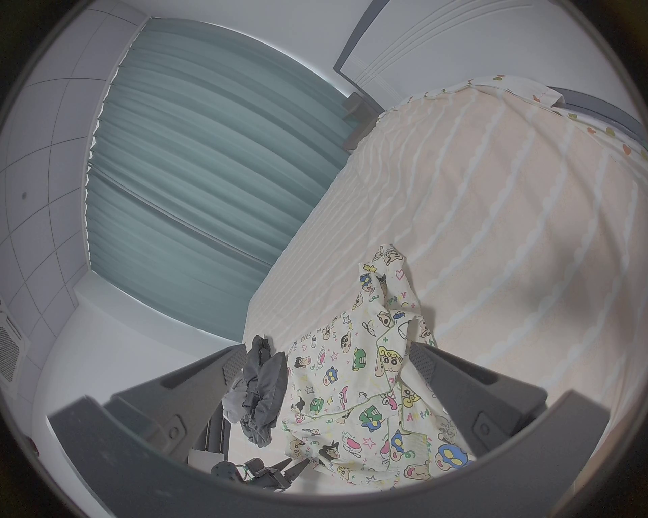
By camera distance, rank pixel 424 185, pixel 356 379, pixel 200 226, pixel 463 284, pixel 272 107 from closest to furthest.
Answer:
pixel 463 284
pixel 356 379
pixel 424 185
pixel 272 107
pixel 200 226

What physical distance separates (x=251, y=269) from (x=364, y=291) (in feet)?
5.416

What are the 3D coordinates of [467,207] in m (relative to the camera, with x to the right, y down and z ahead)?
(0.263, -0.093, 0.257)

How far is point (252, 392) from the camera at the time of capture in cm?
56.2

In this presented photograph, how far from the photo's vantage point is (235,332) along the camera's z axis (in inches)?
93.50

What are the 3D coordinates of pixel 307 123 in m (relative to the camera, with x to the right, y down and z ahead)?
(-0.124, -1.087, 1.189)

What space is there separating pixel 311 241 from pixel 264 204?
0.801m

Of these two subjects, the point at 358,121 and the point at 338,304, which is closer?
the point at 338,304

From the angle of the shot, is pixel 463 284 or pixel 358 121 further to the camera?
pixel 358 121

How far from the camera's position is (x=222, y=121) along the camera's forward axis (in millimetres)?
1037

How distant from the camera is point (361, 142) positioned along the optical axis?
3.181 feet

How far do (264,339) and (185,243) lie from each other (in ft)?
4.731

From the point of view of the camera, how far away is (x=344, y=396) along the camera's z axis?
0.321 meters

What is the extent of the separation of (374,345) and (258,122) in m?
1.595

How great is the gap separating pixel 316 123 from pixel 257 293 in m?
1.551

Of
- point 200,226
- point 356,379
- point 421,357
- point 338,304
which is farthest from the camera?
point 200,226

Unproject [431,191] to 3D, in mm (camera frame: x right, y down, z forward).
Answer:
(241, -151, 335)

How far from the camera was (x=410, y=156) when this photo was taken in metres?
0.388

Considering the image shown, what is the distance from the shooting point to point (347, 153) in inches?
53.93

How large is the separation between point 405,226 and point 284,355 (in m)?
0.585

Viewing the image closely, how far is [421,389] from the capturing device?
0.703 ft

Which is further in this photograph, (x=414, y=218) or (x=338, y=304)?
(x=338, y=304)

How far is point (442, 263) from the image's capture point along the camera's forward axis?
0.289 m
